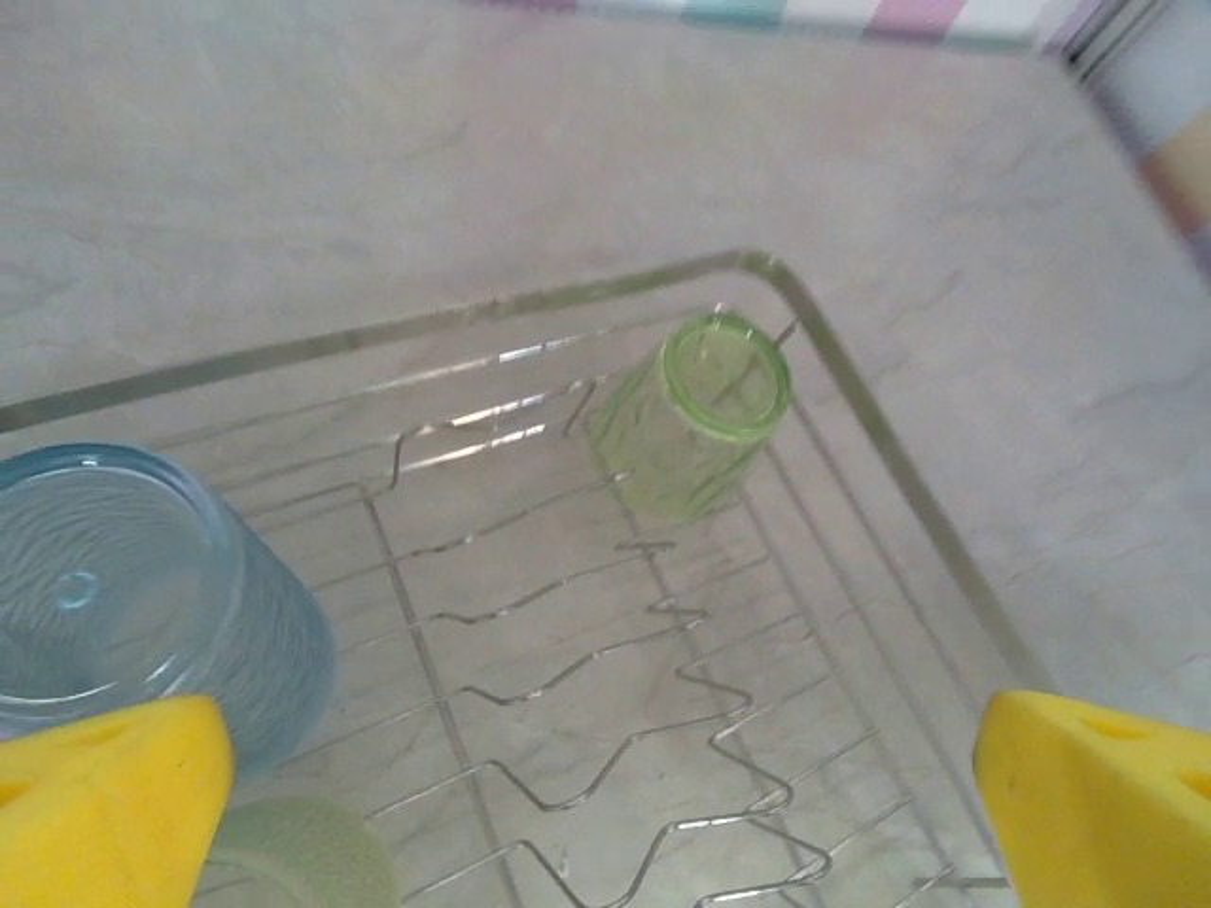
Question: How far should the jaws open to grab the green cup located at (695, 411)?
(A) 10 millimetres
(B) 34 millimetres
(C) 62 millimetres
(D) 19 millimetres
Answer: (C) 62 millimetres

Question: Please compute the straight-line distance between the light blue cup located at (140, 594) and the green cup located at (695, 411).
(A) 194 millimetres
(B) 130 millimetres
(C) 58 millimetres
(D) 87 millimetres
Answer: (A) 194 millimetres

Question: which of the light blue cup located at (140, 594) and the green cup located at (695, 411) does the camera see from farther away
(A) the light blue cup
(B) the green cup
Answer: (B) the green cup

